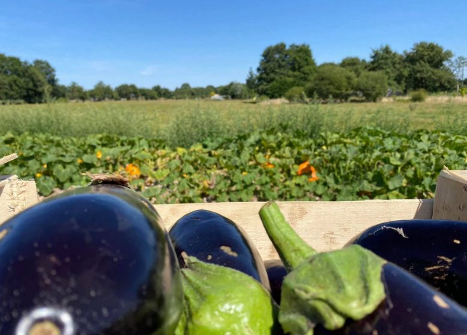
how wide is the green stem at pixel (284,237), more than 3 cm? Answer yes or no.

No

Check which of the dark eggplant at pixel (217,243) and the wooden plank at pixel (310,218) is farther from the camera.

The wooden plank

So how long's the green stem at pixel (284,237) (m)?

0.047 m

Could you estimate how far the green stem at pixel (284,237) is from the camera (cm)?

41.6 cm

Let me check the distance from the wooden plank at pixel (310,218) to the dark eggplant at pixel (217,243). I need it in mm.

167 mm

